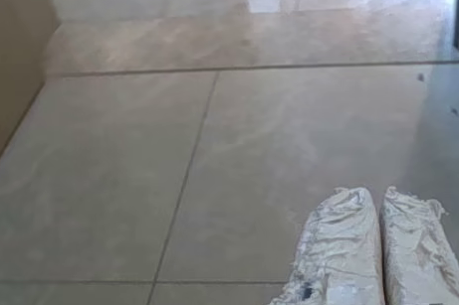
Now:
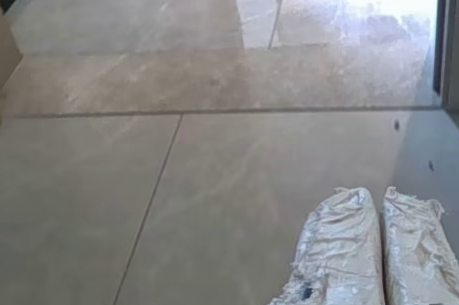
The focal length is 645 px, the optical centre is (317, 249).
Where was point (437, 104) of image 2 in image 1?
[458, 59]
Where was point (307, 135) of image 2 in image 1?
[337, 87]
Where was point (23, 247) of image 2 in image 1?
[79, 187]
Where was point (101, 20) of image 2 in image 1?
out of view
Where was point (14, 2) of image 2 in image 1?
out of view
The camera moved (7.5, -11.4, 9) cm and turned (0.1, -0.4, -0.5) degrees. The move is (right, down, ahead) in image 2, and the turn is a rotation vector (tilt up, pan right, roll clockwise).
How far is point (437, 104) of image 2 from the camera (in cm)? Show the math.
In image 1: (458, 59)
Lens distortion: small
With the camera's turn undone = (458, 59) rotated by (-0.1, 0.4, 0.5) degrees = (464, 61)
Disparity in y = 61 − 104 = -43 px
Pixels from centre = 61 − 249 = -188 px
Depth = (focal length × move down − pixels from centre × move ahead) / disparity = (645 × (-11.4) − (-188) × 9) / (-43) = (-7353 − (-1692)) / (-43) = -5661 / (-43) = 131.7 cm
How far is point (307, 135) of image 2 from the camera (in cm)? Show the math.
In image 1: (337, 87)
Lens distortion: small
With the camera's turn undone = (337, 87) rotated by (-0.1, 0.4, 0.5) degrees = (343, 88)
Disparity in y = 88 − 135 = -47 px
Pixels from centre = 88 − 249 = -161 px
Depth = (focal length × move down − pixels from centre × move ahead) / disparity = (645 × (-11.4) − (-161) × 9) / (-47) = (-7353 − (-1449)) / (-47) = -5904 / (-47) = 125.6 cm
